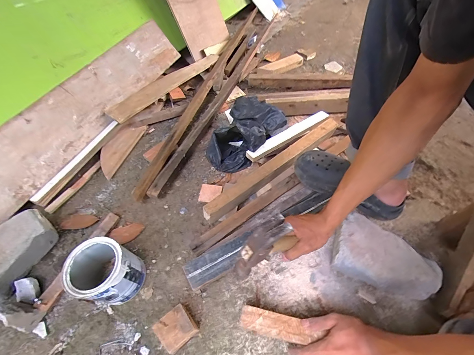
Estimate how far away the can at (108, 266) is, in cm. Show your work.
Opposite edges: (61, 270), (146, 270)
True size ≈ 17.9 cm
Size in pixels = 146 − 61 = 85 px
Focal length ≈ 230 px
Depth = focal length × true size / size in pixels = 230 × 17.9 / 85 = 48.4 cm
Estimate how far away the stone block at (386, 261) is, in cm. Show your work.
Opposite edges: (335, 233), (437, 291)
True size ≈ 26.3 cm
Size in pixels = √((437 − 335)² + (291 − 233)²) = 117 px
Depth = focal length × true size / size in pixels = 230 × 26.3 / 117 = 51.7 cm
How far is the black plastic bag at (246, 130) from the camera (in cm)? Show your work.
Opposite edges: (267, 103), (219, 171)
True size ≈ 26.3 cm
Size in pixels = √((267 − 219)² + (171 − 103)²) = 83 px
Depth = focal length × true size / size in pixels = 230 × 26.3 / 83 = 72.9 cm
